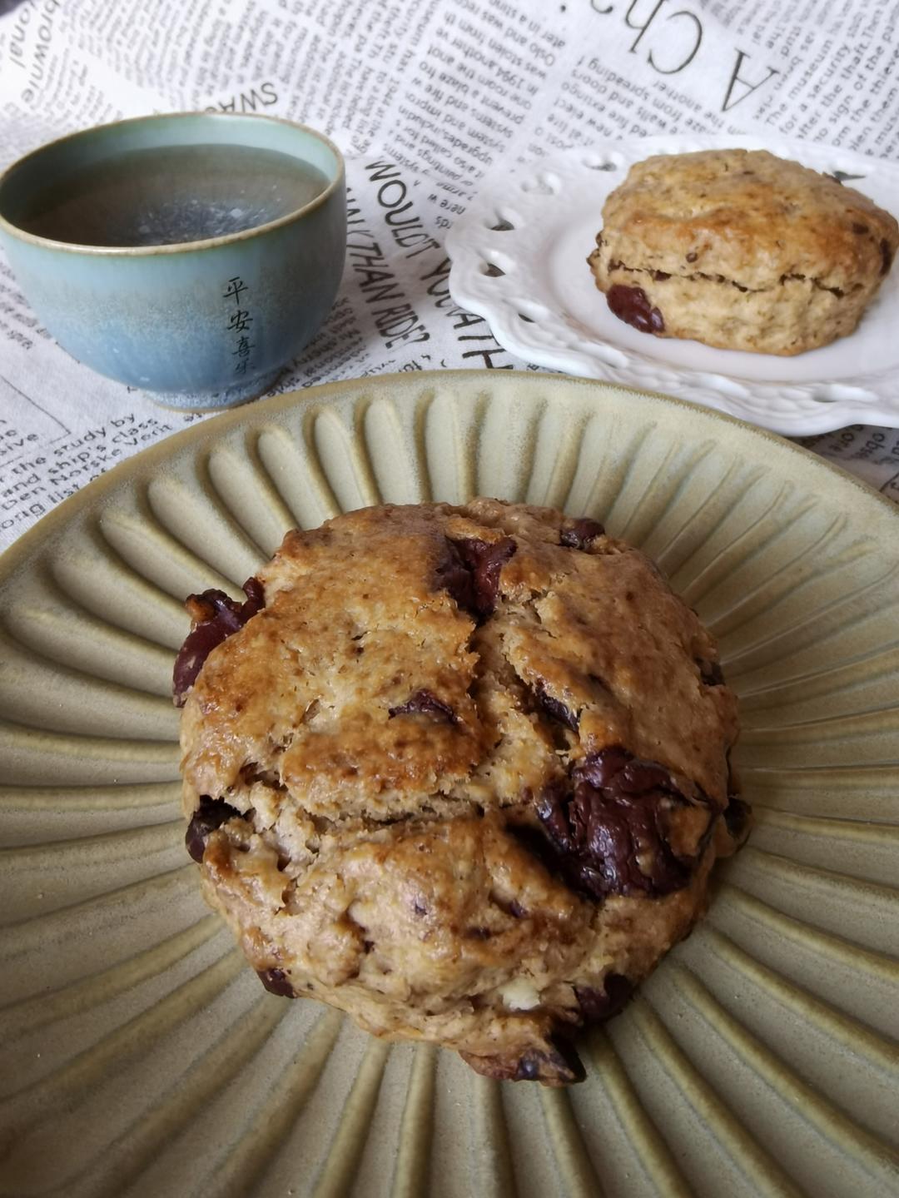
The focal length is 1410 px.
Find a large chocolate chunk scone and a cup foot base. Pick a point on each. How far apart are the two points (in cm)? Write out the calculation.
Large chocolate chunk scone: at (458, 772), depth ≈ 18.0 cm
Cup foot base: at (213, 395), depth ≈ 27.8 cm
Gap across the image ≈ 7.8 cm
Depth gap = 27.8 - 18.0 = 9.8 cm
Distance = √(gap across the image² + depth gap²) = √(7.8² + 9.8²) = 12.5 cm
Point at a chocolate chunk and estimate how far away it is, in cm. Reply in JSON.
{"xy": [614, 826], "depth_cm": 17.9}
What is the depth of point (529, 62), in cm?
36.5
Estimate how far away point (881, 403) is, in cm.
25.7
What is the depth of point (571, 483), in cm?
23.8
